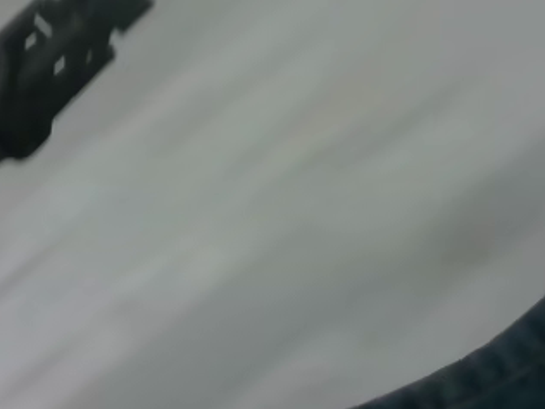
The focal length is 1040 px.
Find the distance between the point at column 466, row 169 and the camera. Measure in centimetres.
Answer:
roughly 45 centimetres
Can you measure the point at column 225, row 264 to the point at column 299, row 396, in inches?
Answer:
roughly 3 inches
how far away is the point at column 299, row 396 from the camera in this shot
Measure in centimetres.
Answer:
roughly 42 centimetres
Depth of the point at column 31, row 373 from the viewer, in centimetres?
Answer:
roughly 47 centimetres
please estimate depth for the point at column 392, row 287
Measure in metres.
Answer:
roughly 0.43 metres
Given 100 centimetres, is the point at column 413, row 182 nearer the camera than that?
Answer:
yes
